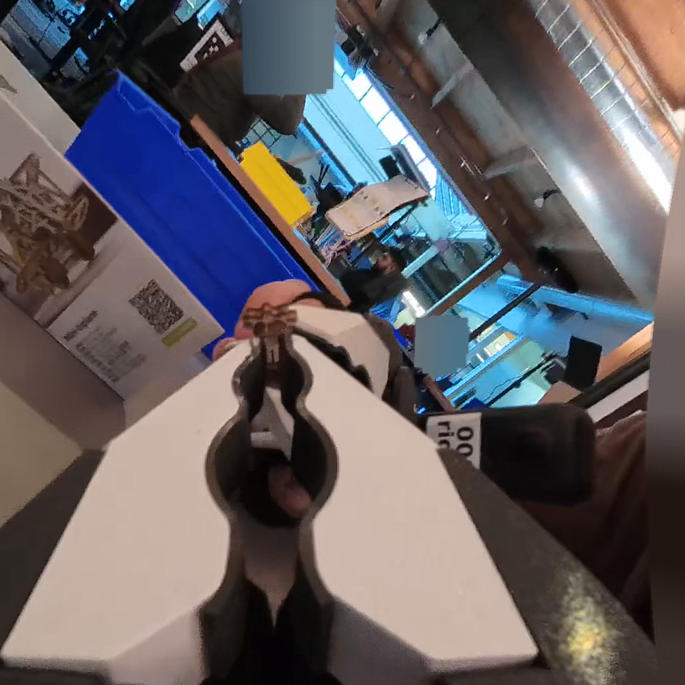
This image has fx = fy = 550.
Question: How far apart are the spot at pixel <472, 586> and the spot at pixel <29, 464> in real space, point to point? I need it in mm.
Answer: 180

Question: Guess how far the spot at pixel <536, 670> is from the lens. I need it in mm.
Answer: 62

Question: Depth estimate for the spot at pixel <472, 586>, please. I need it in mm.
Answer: 72

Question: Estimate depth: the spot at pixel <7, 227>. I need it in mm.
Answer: 241

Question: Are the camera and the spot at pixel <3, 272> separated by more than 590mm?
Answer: No.

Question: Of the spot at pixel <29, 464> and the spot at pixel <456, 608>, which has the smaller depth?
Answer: spot at pixel <456, 608>

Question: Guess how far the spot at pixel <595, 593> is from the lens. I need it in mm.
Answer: 73

